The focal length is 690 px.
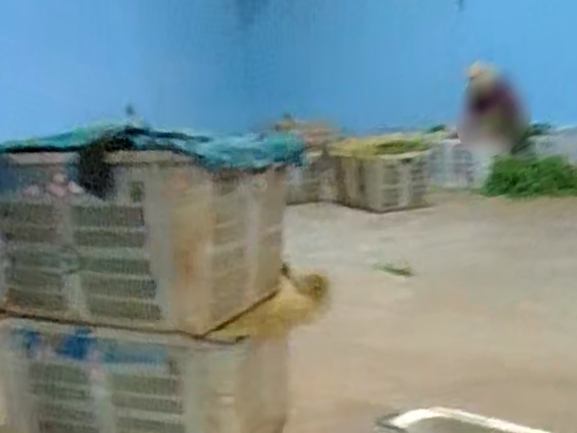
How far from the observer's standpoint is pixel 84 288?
1483 mm

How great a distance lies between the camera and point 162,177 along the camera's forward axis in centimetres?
135.3

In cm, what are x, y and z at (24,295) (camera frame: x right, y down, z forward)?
(-61.4, 18.4, 157.7)

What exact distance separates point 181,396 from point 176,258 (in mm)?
315

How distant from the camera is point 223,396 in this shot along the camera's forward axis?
4.779ft

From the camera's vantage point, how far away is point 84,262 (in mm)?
1462

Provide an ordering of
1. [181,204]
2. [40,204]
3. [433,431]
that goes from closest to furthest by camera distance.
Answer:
[433,431] < [181,204] < [40,204]

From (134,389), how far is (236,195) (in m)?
0.488

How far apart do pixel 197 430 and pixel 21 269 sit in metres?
0.550

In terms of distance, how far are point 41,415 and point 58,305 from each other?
11.93 inches

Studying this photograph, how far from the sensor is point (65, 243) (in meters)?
1.491

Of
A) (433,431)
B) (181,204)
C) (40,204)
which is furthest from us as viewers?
(40,204)

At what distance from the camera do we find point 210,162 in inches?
53.26

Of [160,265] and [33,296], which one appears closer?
[160,265]

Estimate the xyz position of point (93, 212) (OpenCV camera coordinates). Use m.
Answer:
(-0.415, -0.008, 1.447)

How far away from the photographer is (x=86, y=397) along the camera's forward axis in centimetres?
156.8

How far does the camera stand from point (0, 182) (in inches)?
62.55

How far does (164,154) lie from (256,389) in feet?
1.831

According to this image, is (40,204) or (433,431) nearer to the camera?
(433,431)

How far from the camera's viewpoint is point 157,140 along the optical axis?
4.446 feet

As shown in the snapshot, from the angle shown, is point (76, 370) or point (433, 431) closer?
point (433, 431)

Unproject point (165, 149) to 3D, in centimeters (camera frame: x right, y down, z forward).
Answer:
(-24.2, -13.2, 134.7)

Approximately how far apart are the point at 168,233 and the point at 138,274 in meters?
0.120
